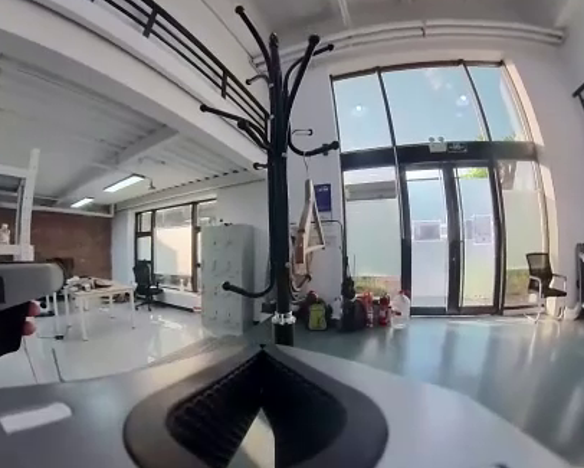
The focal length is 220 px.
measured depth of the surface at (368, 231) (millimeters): 3243
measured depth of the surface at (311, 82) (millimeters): 3393
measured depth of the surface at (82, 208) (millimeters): 3649
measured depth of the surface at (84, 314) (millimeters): 2882
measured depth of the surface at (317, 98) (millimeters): 3350
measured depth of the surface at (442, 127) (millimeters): 2876
